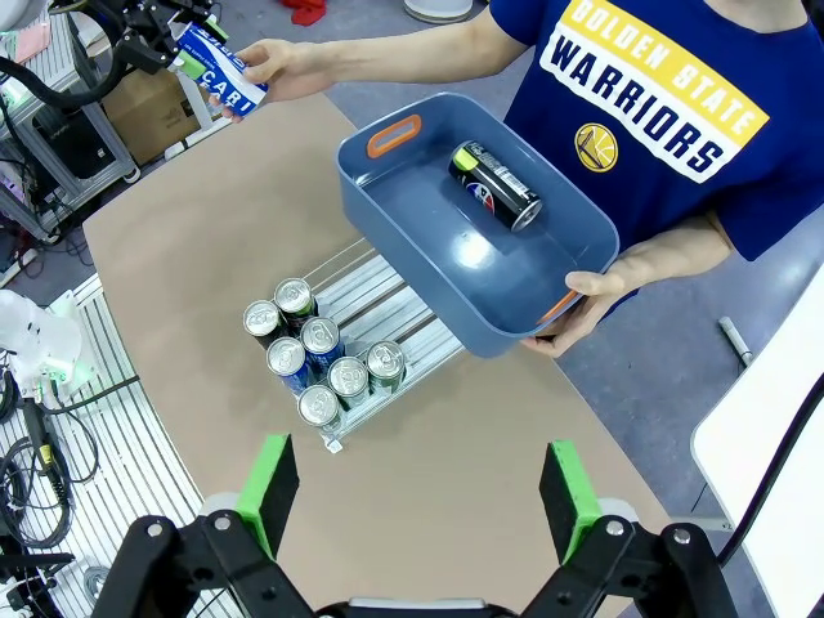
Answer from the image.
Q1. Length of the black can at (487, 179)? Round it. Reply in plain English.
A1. Along its longest axis, the black can at (487, 179) measures 12 centimetres.

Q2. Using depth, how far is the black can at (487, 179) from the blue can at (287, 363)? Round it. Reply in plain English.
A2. The distance of the black can at (487, 179) from the blue can at (287, 363) is about 34 centimetres.

